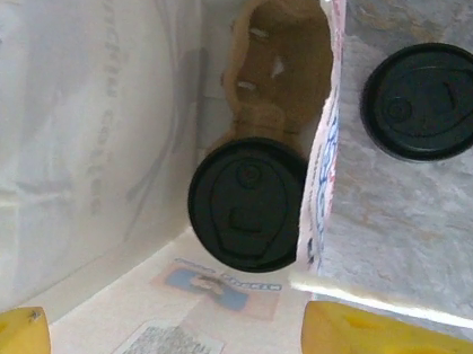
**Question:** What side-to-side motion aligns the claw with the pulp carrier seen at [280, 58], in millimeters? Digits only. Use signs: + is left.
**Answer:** -97

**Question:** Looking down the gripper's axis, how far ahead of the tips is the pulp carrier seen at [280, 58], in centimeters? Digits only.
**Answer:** 31.9

